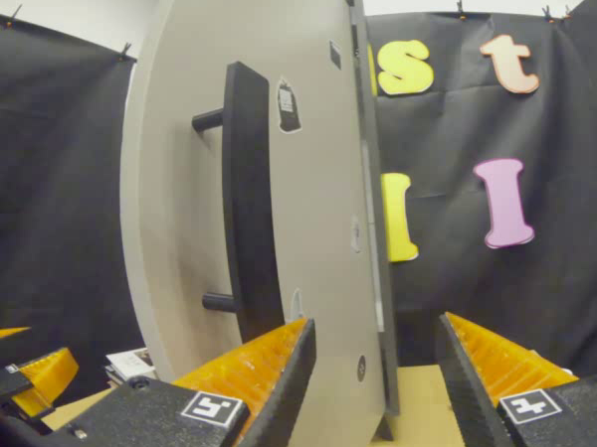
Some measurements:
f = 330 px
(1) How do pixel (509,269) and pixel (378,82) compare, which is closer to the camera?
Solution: pixel (509,269)
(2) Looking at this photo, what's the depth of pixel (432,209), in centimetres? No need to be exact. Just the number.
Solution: 94
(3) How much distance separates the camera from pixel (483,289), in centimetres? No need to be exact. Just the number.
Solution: 86
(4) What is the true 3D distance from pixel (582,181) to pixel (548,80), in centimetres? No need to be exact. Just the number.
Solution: 42
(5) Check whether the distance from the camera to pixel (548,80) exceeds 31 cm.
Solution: Yes
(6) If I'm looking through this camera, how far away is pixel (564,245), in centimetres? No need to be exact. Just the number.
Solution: 74
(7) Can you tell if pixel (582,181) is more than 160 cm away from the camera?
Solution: No
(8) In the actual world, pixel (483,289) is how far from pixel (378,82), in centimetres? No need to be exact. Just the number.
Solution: 89
